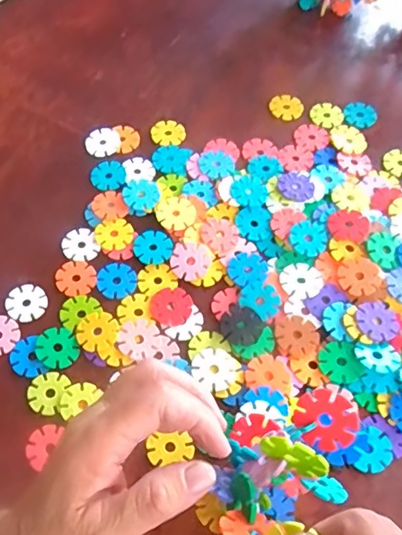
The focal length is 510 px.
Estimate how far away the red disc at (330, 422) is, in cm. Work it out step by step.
Edges: (326, 384), (326, 453)
Actual span ≈ 3.5 cm
Span in pixels = 453 - 384 = 69 px
Depth = focal length × actual span / span in pixels = 510 × 3.5 / 69 = 25.9 cm
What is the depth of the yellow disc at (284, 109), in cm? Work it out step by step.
Edges: (268, 108), (304, 108)
Actual span ≈ 3.5 cm
Span in pixels = 304 - 268 = 36 px
Depth = focal length × actual span / span in pixels = 510 × 3.5 / 36 = 49.6 cm
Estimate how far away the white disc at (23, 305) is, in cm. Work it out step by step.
Edges: (4, 303), (48, 303)
Actual span ≈ 3.4 cm
Span in pixels = 48 - 4 = 44 px
Depth = focal length × actual span / span in pixels = 510 × 3.4 / 44 = 39.4 cm
